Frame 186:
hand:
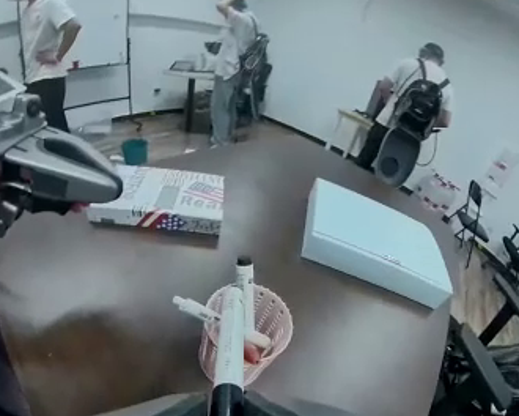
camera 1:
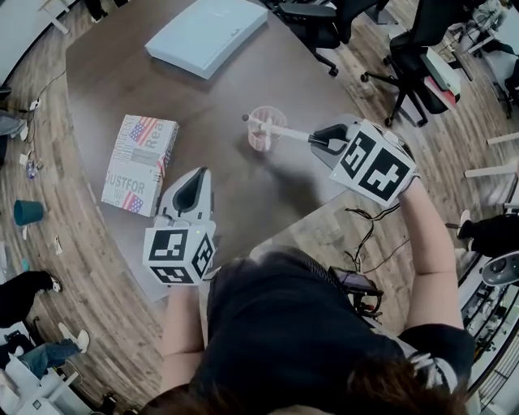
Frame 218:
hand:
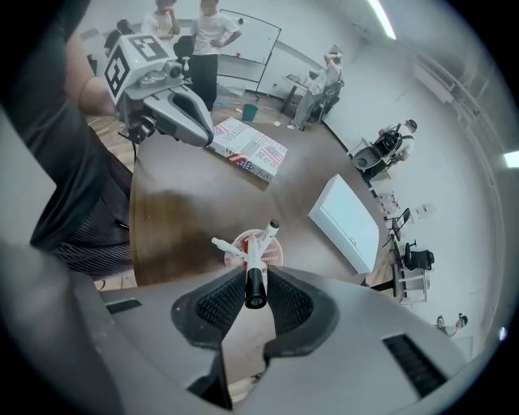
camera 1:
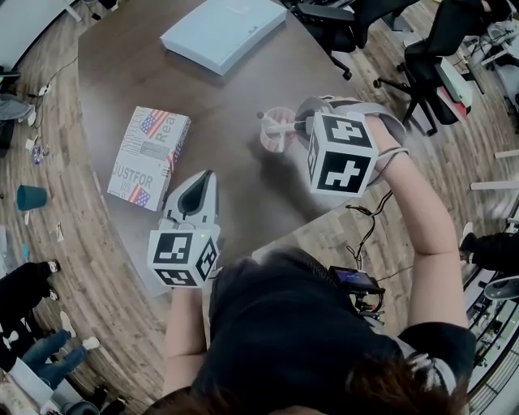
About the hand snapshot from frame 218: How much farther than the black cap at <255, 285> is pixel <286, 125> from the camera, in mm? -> Approximately 2166 mm
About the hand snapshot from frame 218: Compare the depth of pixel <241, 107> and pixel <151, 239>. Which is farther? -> Pixel <241, 107>
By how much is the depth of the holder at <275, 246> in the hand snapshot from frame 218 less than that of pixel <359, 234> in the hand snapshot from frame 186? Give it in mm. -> 256 mm
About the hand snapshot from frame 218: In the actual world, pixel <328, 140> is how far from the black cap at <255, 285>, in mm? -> Approximately 1009 mm
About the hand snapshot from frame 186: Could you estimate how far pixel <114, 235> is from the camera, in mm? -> Approximately 377 mm
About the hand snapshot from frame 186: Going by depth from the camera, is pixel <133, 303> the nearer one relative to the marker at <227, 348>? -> No
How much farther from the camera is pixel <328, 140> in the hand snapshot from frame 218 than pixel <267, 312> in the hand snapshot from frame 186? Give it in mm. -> 530 mm
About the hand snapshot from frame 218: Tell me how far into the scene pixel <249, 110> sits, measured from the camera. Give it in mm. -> Approximately 1587 mm
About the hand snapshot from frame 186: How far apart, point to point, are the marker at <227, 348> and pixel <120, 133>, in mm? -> Approximately 3342 mm
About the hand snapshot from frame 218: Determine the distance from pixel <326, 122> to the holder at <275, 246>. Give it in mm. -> Approximately 4372 mm
